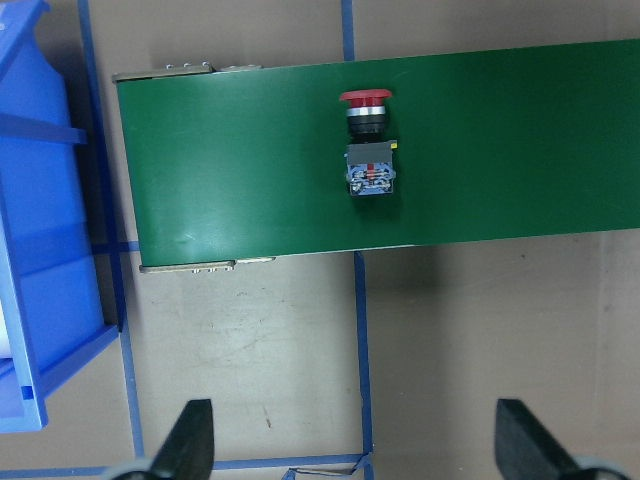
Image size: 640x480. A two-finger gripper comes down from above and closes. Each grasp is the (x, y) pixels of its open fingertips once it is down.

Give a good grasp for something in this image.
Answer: [[333, 169], [406, 165]]

